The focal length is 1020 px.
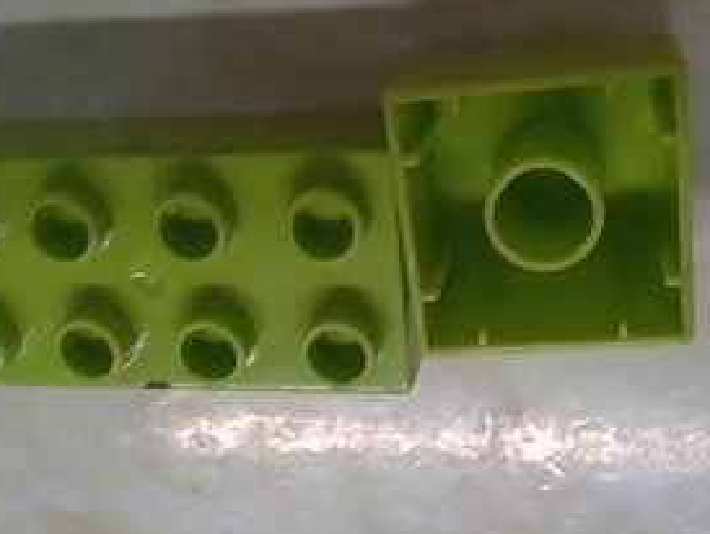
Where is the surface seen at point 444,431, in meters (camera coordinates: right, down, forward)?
(0.013, 0.024, 0.150)

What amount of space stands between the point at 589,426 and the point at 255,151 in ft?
0.207

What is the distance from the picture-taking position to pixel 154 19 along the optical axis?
0.444 ft

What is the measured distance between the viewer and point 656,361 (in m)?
0.139

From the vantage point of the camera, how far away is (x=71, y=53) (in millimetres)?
139

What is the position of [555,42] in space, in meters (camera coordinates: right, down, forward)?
(0.025, -0.028, 0.126)

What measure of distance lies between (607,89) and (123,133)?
0.203 ft

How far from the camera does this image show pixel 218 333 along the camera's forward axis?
128 millimetres

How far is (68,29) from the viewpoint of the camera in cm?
13.8

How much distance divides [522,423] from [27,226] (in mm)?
73

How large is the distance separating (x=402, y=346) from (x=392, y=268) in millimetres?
10

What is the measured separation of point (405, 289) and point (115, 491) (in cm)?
7.3

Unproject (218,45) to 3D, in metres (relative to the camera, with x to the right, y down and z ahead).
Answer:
(-0.017, -0.029, 0.135)

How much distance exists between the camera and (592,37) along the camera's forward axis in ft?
0.408

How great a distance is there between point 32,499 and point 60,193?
2.77 inches

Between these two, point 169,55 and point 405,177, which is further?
point 169,55

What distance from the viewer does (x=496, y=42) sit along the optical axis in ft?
0.418

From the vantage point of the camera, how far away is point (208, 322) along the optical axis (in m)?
0.124

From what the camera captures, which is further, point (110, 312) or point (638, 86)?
point (110, 312)

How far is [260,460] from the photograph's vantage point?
159 millimetres

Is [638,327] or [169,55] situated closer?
[638,327]
